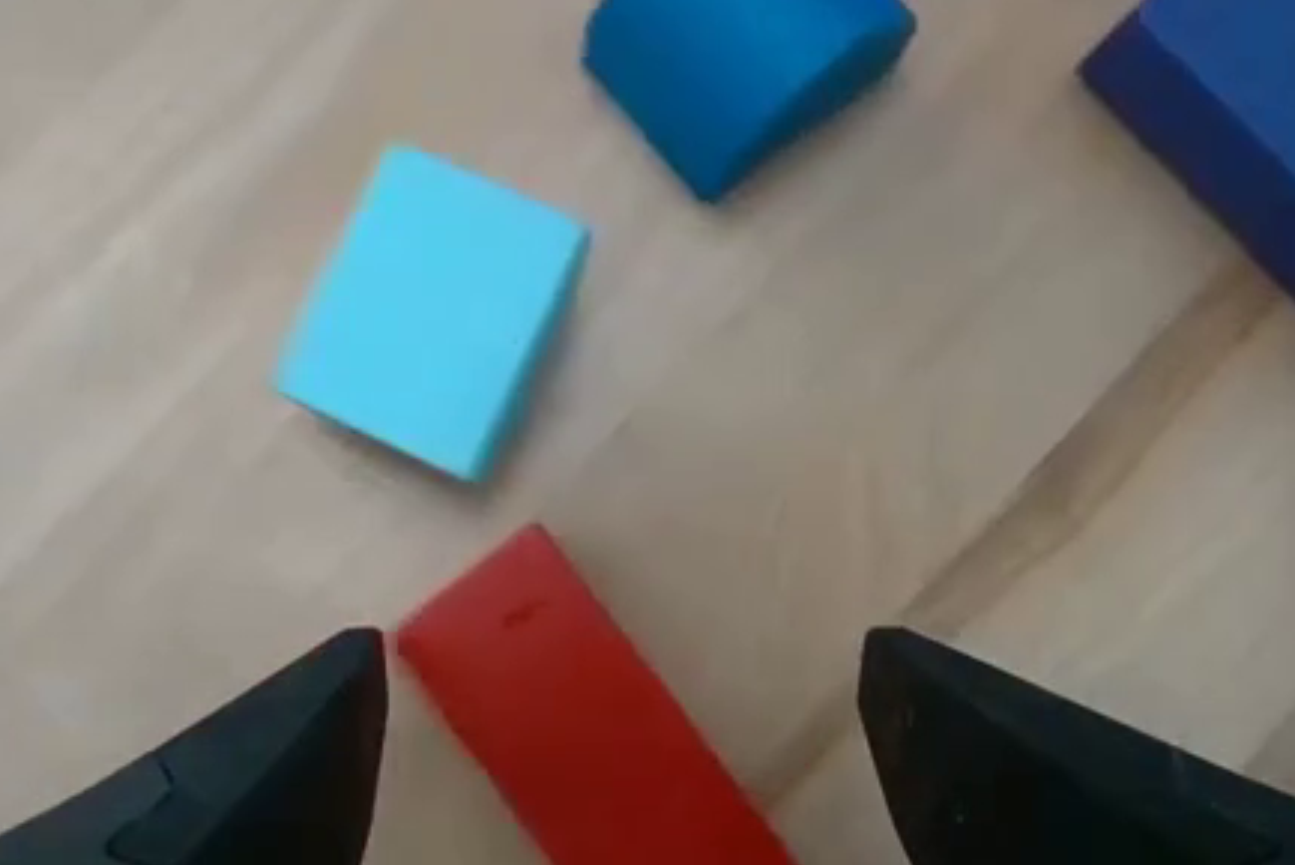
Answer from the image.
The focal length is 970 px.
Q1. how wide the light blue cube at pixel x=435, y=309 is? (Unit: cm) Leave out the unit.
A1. 3.0

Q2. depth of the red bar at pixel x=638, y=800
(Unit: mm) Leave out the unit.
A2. 116

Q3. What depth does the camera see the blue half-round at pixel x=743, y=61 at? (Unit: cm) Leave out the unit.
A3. 12.4

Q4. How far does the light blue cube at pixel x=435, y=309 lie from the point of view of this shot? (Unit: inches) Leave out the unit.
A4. 4.8

